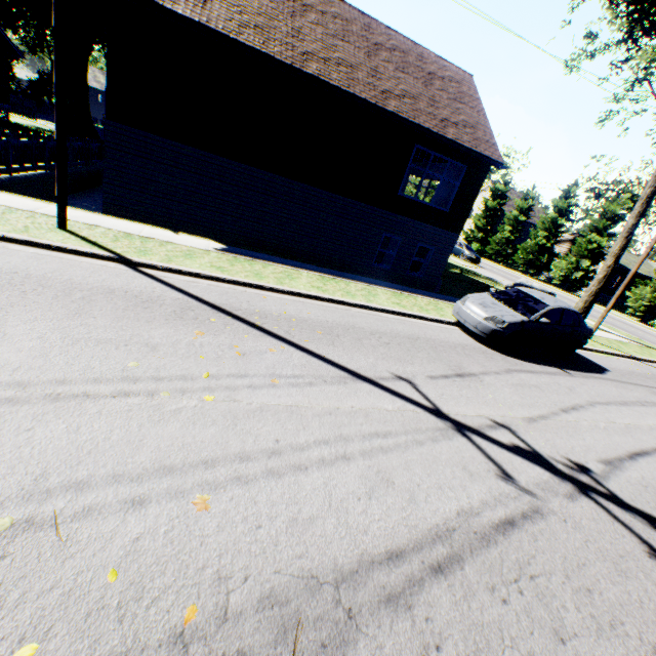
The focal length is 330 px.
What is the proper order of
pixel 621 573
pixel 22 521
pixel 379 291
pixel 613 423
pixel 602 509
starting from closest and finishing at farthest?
pixel 22 521
pixel 621 573
pixel 602 509
pixel 613 423
pixel 379 291

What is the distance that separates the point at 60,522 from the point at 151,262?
588 cm

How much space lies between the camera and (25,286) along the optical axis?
4996 mm

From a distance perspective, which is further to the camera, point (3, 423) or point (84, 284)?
point (84, 284)

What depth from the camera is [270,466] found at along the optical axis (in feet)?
10.9

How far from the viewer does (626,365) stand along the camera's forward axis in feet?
41.7

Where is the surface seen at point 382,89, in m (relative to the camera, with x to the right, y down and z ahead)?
(2.21, -9.62, 13.24)

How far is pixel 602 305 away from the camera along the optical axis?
1423 inches

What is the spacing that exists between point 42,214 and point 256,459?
28.1 ft

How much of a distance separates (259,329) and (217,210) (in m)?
8.84

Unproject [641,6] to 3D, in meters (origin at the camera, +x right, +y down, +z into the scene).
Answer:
(14.86, -15.25, 15.57)

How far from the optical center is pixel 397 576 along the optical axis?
271cm

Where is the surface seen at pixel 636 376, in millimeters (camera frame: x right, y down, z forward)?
(10785, 1705, 11484)

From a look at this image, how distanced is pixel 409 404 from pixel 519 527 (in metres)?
2.06

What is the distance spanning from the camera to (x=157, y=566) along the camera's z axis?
2.27 meters

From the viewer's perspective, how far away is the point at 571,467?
4996 mm

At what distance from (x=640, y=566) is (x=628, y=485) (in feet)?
6.07

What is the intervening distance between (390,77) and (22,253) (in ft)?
48.4

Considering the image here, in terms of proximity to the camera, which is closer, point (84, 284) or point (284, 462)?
point (284, 462)

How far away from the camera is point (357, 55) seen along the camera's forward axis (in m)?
13.5

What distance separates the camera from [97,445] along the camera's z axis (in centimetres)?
297

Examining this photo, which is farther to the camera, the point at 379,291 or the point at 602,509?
the point at 379,291

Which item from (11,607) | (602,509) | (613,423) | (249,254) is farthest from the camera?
(249,254)
